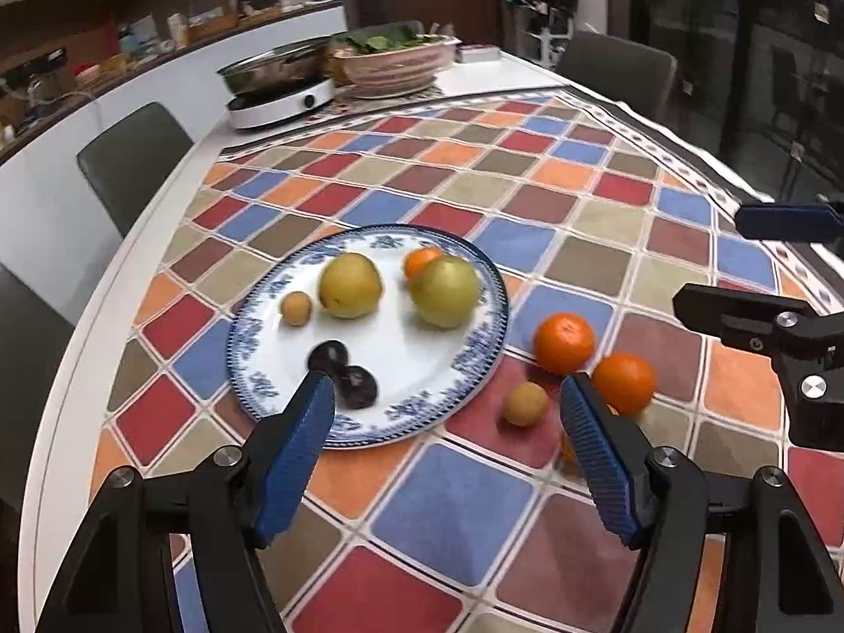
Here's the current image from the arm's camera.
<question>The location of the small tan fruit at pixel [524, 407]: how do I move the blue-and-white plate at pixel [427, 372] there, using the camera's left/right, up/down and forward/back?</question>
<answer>Right: 5.7 centimeters, down: 1.1 centimeters, back: 4.3 centimeters.</answer>
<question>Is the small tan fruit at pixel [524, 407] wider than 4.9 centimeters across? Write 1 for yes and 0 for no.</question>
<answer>0</answer>
